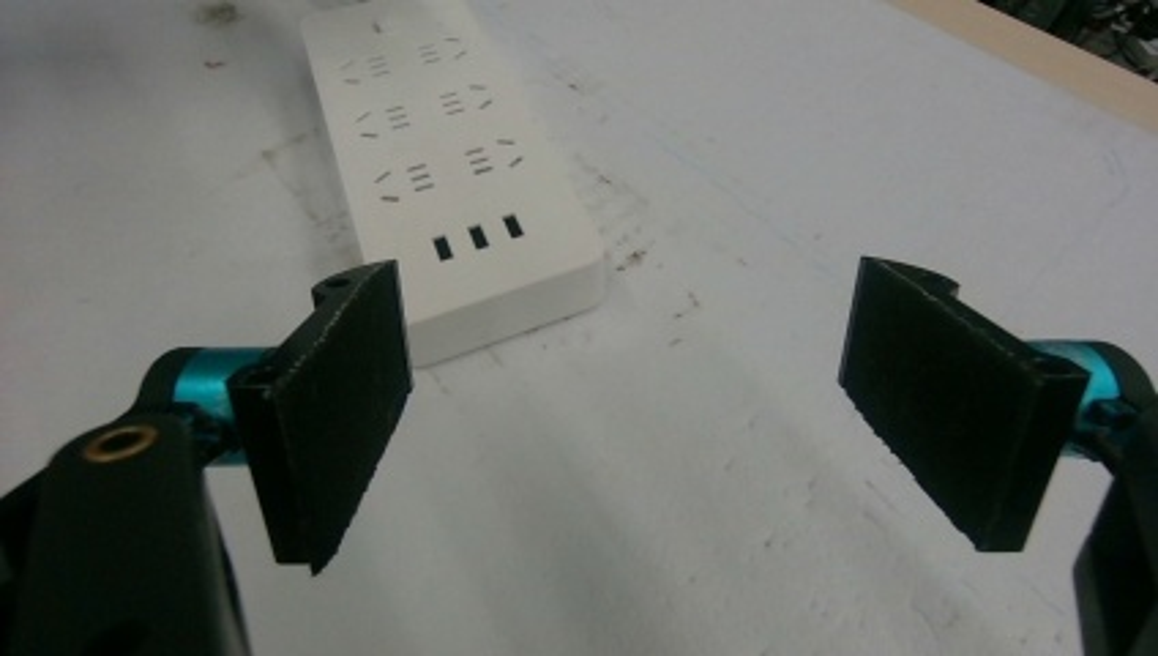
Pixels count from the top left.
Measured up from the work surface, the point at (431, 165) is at 2.9 centimetres.
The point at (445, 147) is 3.0 centimetres above the work surface.
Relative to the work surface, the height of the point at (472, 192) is 3.0 centimetres.
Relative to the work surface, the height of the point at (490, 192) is 3.0 centimetres.
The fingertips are 10.2 centimetres off the work surface.
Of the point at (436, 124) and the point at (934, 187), the point at (436, 124) is higher.
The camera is 20.0 centimetres above the work surface.
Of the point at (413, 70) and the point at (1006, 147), the point at (413, 70) is higher.
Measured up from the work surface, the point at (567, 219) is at 3.0 centimetres.
